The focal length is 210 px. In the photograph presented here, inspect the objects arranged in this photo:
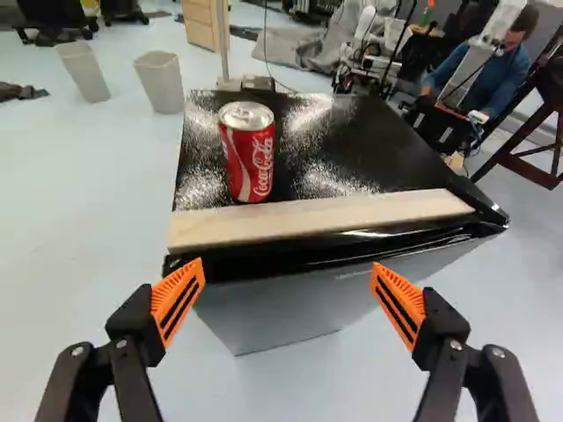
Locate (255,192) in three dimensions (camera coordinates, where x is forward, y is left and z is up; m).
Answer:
(0.275, 0.045, 0.036)

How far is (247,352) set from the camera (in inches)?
32.71

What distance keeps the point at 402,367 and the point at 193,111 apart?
1160mm

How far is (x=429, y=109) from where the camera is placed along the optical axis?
1.122 metres

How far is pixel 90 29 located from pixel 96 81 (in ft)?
7.001

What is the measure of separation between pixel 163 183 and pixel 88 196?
399mm

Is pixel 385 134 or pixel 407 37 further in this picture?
pixel 407 37

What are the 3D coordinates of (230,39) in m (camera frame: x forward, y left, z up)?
(3.298, 0.951, 2.873)

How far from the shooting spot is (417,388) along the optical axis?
83.3 centimetres

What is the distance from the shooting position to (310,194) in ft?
0.988

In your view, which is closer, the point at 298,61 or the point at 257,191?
the point at 257,191

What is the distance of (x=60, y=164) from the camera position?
1319mm

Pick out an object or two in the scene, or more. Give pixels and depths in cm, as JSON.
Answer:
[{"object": "fridge", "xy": [352, 141], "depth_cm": 40.3}]

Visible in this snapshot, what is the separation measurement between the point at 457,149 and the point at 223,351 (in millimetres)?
1557

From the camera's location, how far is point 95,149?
4.751ft

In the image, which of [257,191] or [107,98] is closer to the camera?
[257,191]

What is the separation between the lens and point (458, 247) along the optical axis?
1.040 feet

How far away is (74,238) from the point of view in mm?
1038
